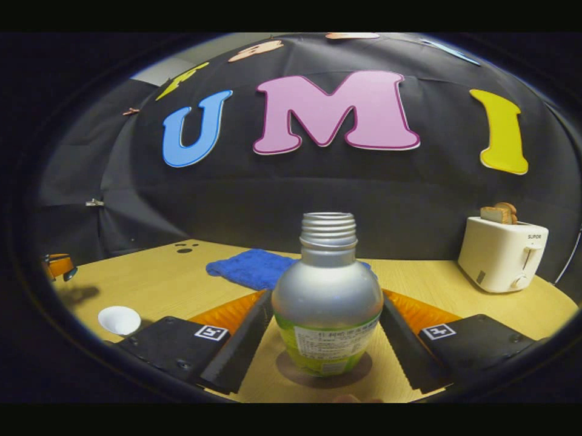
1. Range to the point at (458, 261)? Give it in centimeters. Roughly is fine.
Its depth is about 30 centimeters.
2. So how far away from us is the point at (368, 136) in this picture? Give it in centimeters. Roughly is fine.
The depth is 31 centimeters.
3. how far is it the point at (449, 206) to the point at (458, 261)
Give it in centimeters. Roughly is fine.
Somewhere around 17 centimeters.
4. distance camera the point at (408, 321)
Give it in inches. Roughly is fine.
About 3 inches from the camera.
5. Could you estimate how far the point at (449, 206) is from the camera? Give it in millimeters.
297 millimeters.
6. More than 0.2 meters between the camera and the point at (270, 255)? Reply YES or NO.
YES
